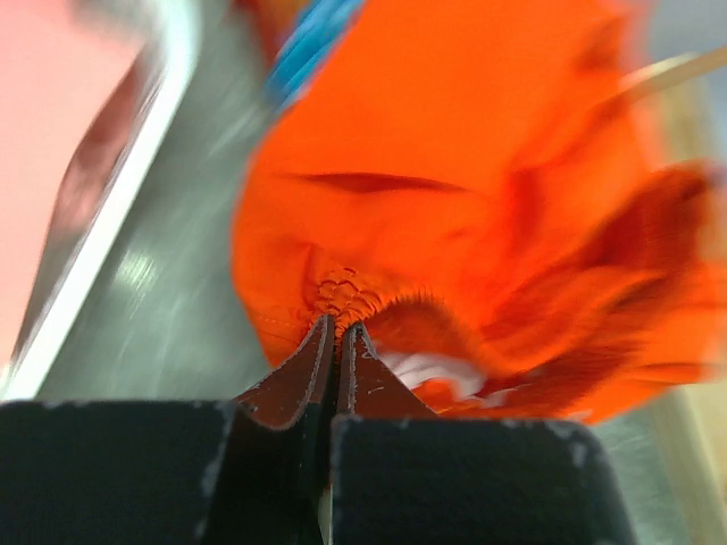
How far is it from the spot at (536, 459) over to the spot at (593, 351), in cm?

25.4 cm.

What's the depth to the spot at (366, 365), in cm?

10.1 cm.

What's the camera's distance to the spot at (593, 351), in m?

0.253 m.

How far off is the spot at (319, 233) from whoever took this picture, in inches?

7.3 in.

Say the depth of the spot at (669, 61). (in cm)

45.5 cm.

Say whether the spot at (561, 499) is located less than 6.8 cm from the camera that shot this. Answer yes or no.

Yes.

